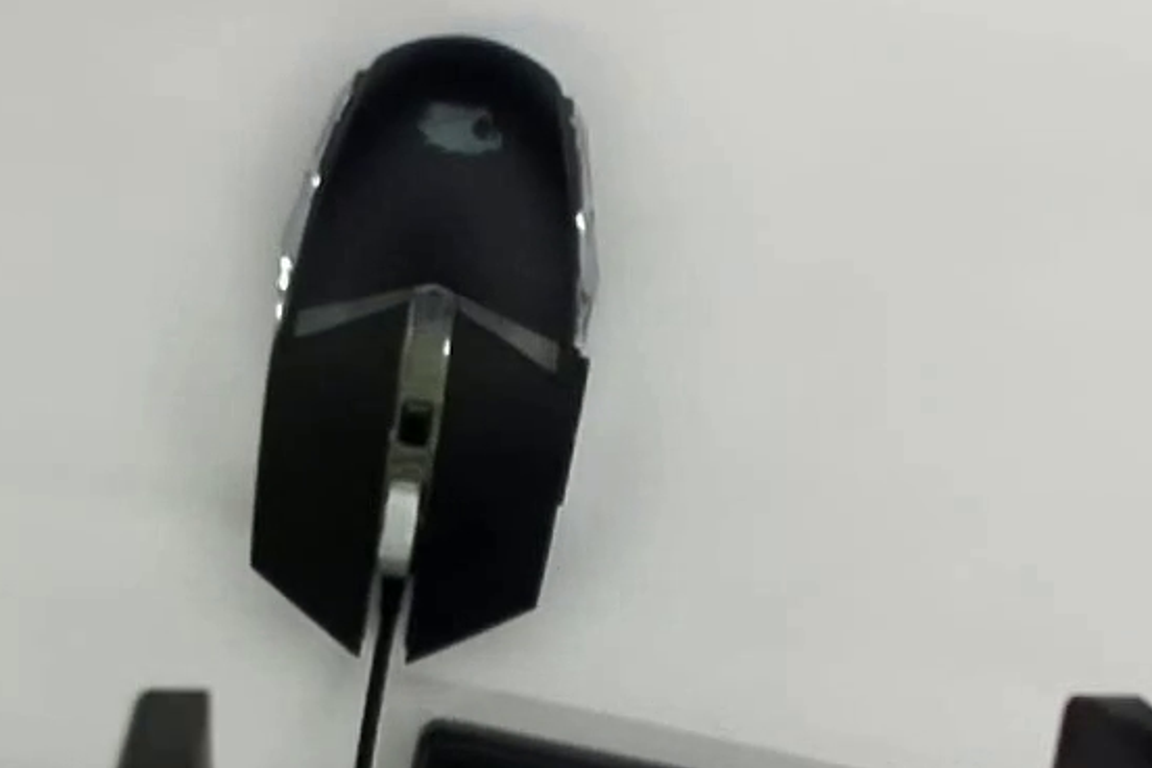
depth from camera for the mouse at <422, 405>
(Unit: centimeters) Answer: 29.4
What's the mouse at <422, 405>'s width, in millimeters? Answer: 60
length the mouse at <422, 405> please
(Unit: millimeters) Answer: 107
